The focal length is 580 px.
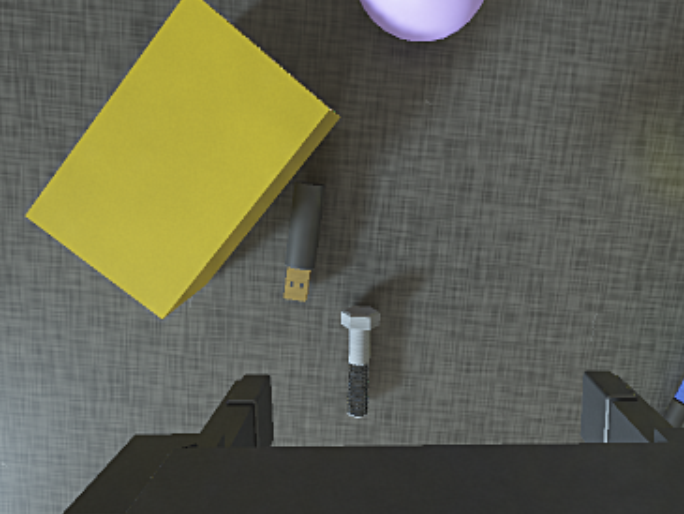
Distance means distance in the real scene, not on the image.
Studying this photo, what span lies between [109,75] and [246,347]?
10.9cm

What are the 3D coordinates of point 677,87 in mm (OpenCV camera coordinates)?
(119, -60, 198)

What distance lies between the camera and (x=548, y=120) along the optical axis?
20.3 cm

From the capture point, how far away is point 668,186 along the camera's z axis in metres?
0.204

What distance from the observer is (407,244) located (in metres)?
0.215

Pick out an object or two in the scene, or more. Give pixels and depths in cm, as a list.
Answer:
- plug (302, 237): 20.4 cm
- block (182, 160): 16.9 cm
- bolt (358, 355): 21.3 cm

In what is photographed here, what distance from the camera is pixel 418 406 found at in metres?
0.226

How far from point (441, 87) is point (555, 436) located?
5.60 inches

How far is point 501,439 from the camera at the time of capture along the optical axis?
227mm

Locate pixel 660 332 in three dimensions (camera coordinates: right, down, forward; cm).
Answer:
(12.3, 2.9, 21.5)

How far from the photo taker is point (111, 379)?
23.2 centimetres

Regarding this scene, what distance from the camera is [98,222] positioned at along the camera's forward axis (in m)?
0.174

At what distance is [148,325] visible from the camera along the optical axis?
227 mm

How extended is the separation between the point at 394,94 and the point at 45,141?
12.5 cm
